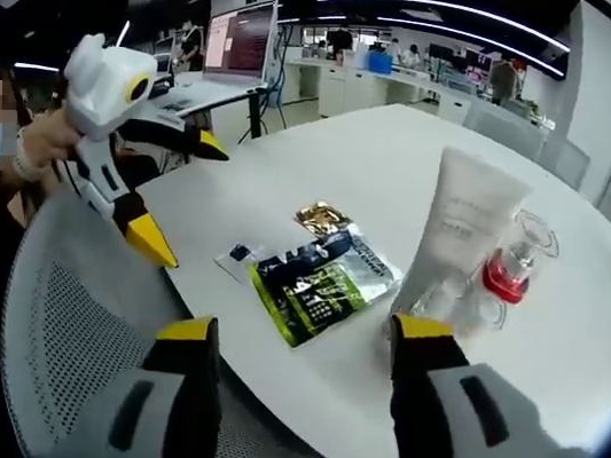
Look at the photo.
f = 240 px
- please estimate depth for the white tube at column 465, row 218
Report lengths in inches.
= 4.8
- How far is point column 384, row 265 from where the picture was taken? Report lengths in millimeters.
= 289
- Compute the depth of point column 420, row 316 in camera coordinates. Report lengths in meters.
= 0.141
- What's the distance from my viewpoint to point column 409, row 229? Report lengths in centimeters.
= 34.0
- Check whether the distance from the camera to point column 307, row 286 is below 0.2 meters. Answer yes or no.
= no
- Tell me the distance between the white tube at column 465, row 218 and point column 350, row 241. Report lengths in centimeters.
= 20.1
